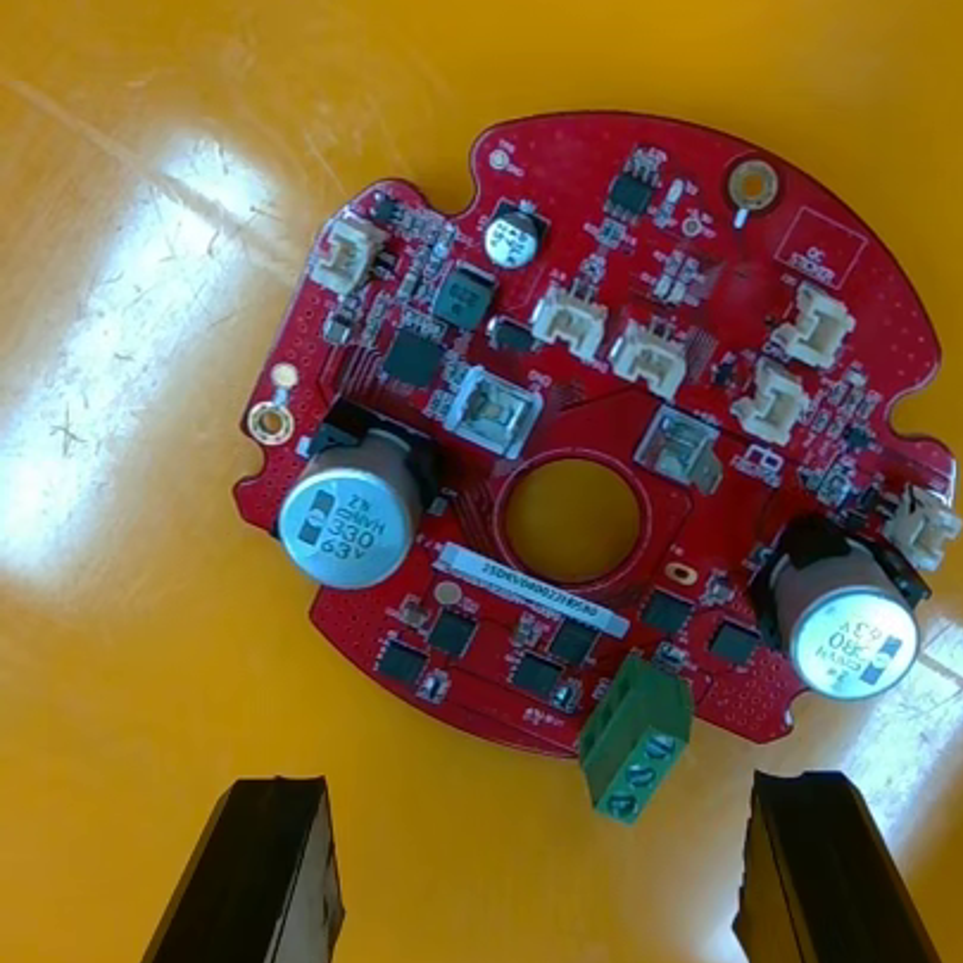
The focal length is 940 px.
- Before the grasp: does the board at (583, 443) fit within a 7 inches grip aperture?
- yes
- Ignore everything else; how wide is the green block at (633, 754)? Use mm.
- 21 millimeters
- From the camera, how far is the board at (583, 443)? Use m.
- 0.123 meters
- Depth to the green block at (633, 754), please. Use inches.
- 4.7 inches
